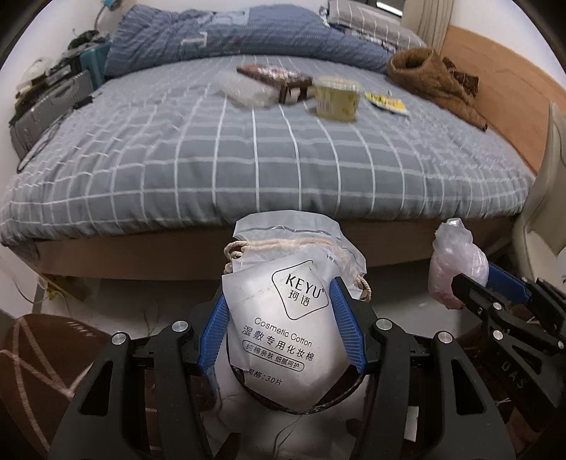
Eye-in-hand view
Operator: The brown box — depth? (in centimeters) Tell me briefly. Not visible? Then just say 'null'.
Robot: About 32.7 centimetres.
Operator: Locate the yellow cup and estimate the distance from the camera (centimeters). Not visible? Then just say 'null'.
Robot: (336, 99), 27.8 centimetres
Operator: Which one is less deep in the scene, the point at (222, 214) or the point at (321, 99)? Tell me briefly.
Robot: The point at (222, 214) sits closer.
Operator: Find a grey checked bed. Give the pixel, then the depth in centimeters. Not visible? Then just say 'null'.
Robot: (247, 151), 24.2 centimetres
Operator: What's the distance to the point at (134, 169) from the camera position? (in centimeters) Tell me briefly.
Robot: Roughly 22.1 centimetres.
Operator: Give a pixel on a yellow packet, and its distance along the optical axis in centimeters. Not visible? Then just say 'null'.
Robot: (385, 103), 40.1 centimetres
